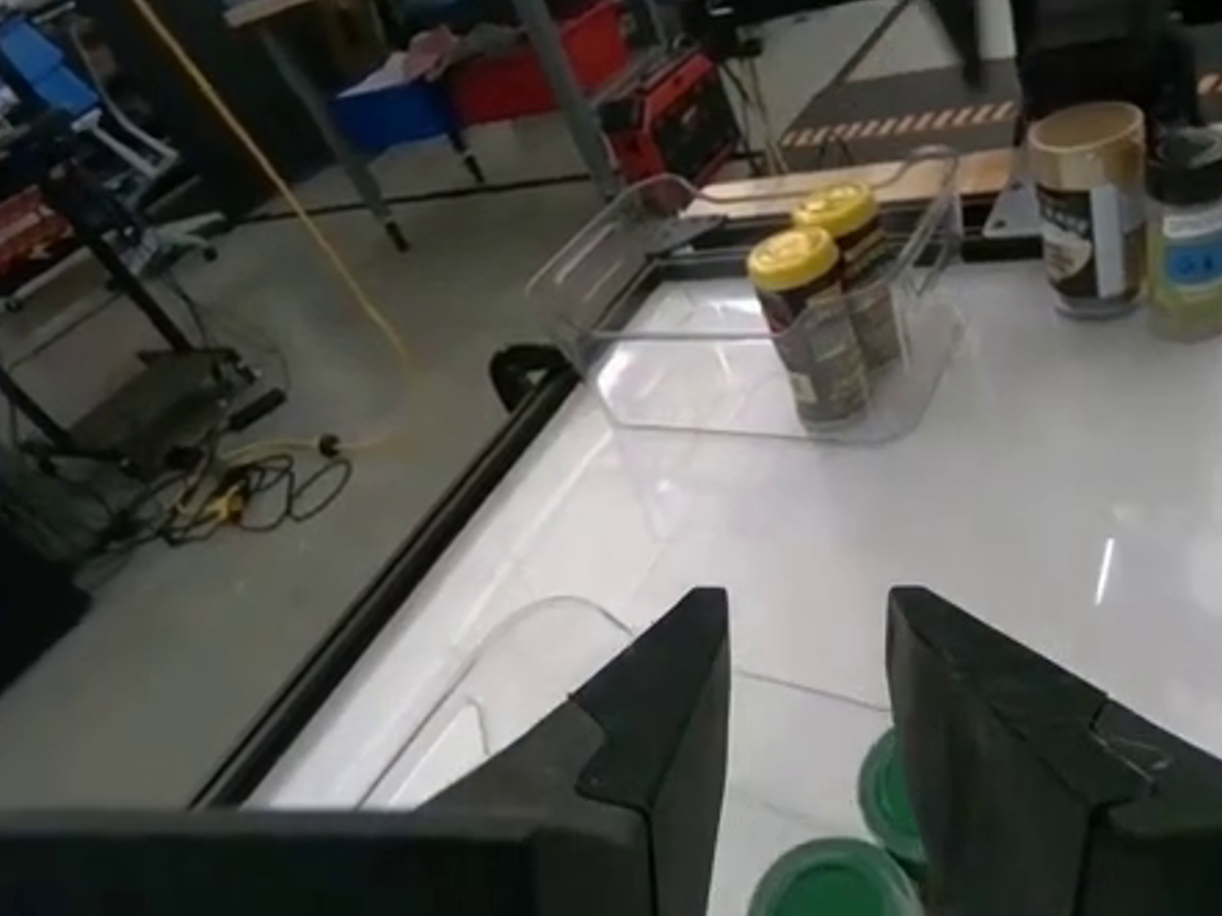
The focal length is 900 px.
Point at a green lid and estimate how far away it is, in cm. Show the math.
Location: (834, 900)
Edges: (754, 896), (914, 896)
Apparent size = 914 - 754 = 160 px
Actual size ≈ 4.1 cm
Distance from the camera = focal length * actual size / apparent size = 900 * 4.1 / 160 = 23.1 cm
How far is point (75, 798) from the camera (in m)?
1.778
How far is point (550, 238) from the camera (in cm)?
336.9
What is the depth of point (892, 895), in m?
0.219
